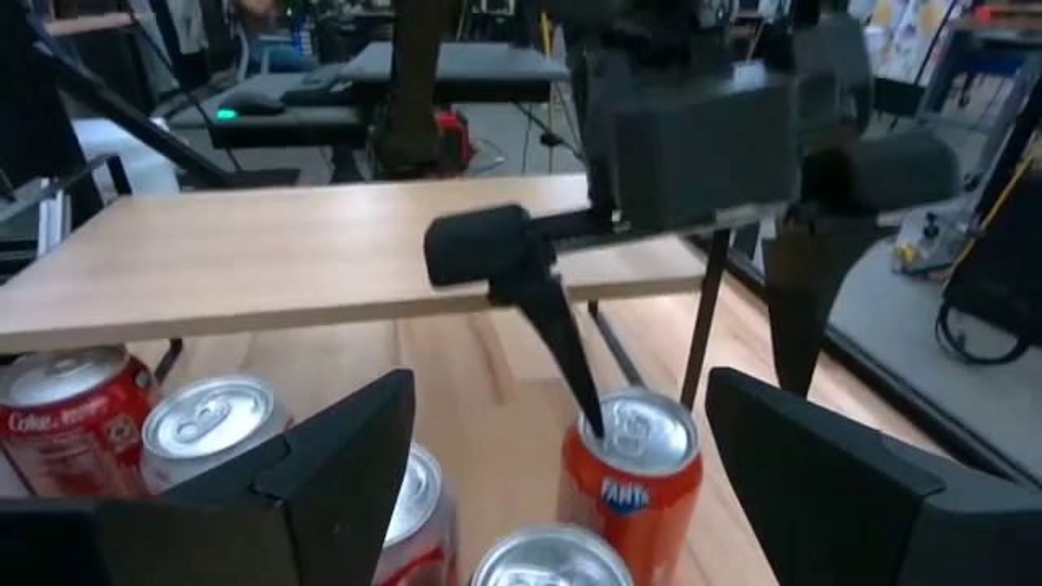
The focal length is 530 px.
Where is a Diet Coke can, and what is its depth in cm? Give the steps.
Location: (559, 554)
Opposite edges: (485, 555), (617, 555)
Apparent size = 617 - 485 = 132 px
Real size ≈ 4.7 cm
Depth = focal length · real size / apparent size = 530 · 4.7 / 132 = 18.9 cm
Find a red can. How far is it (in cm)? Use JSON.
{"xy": [77, 393], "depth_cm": 25.2}
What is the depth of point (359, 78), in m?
1.002
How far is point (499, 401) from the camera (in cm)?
43.0
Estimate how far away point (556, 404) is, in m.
0.427
